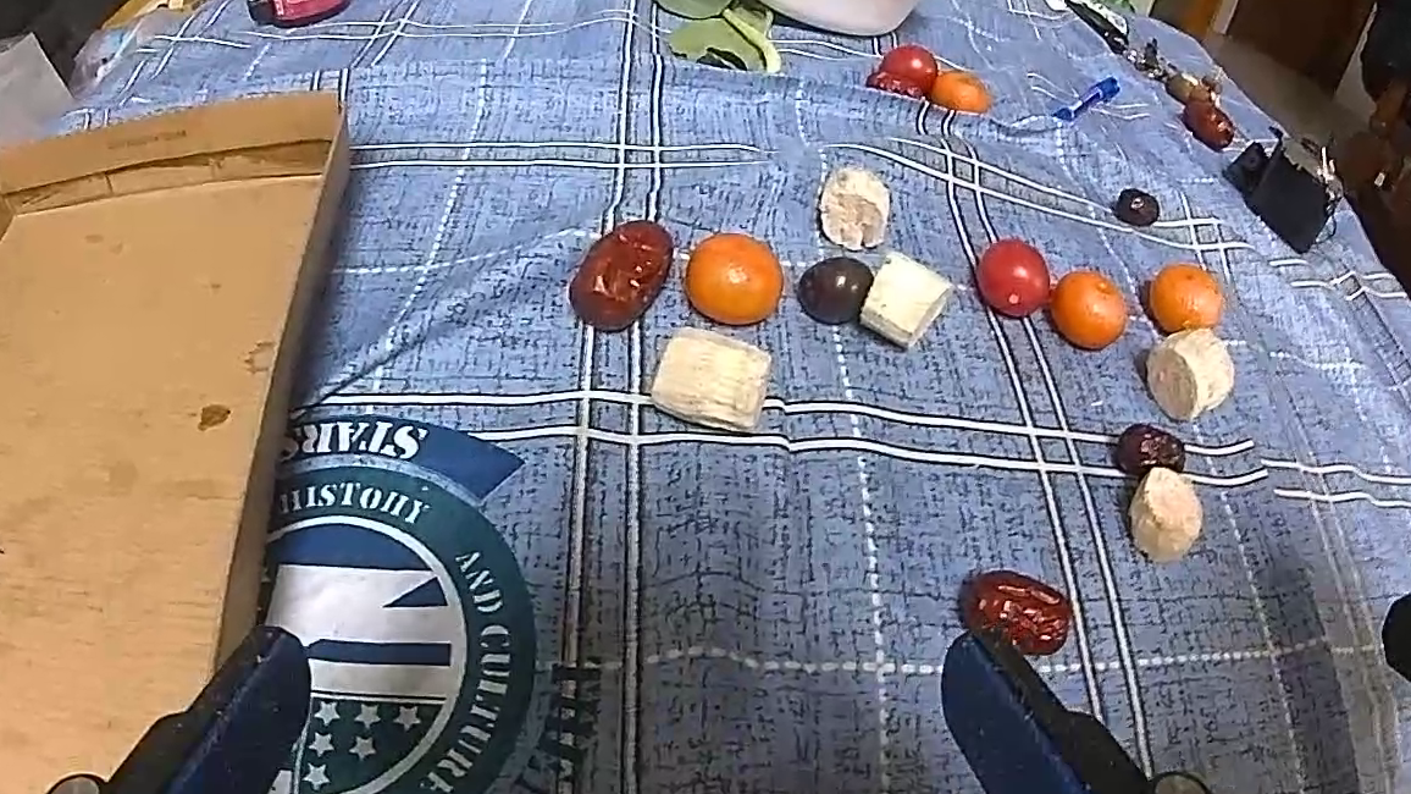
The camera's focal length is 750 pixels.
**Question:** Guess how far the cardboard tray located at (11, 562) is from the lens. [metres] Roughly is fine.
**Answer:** 0.17 m

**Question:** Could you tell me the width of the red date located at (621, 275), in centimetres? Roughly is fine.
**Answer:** 3 cm

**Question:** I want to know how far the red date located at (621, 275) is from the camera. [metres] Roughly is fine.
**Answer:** 0.24 m

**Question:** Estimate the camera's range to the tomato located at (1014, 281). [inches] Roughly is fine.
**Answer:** 10 in

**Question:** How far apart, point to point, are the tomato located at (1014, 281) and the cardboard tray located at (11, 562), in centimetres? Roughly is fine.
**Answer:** 36 cm

